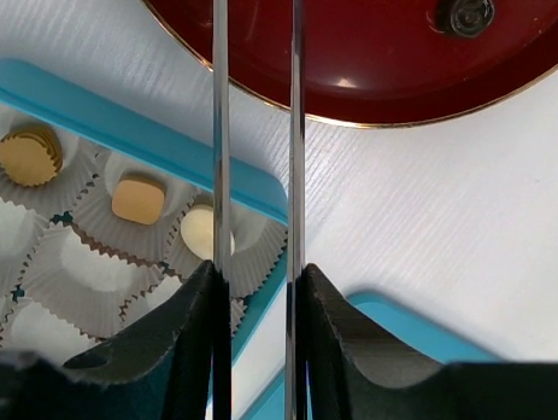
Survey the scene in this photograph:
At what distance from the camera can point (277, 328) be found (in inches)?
13.02

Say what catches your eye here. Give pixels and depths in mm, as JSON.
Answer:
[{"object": "red plate", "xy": [363, 54], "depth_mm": 254}]

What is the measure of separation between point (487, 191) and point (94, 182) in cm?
23.8

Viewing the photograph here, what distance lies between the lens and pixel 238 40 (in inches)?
9.44

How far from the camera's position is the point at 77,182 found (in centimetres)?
24.2

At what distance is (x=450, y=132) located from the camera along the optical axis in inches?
11.21

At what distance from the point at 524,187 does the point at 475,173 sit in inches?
1.52

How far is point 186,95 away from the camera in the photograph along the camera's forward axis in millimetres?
254

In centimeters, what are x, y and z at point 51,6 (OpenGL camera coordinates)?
(-11.1, 9.9, -22.6)

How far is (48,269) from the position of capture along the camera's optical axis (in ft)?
0.896

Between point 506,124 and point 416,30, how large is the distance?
8.6 cm

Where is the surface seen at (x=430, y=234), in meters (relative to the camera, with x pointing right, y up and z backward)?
(0.100, -0.016, -0.315)

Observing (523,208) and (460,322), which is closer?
(523,208)

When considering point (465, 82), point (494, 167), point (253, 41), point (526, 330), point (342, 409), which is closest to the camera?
point (342, 409)

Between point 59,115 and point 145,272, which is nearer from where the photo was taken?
point 59,115

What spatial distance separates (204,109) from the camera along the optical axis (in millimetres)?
258

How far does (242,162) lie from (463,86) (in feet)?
0.429

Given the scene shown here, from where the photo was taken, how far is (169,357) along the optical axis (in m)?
0.073
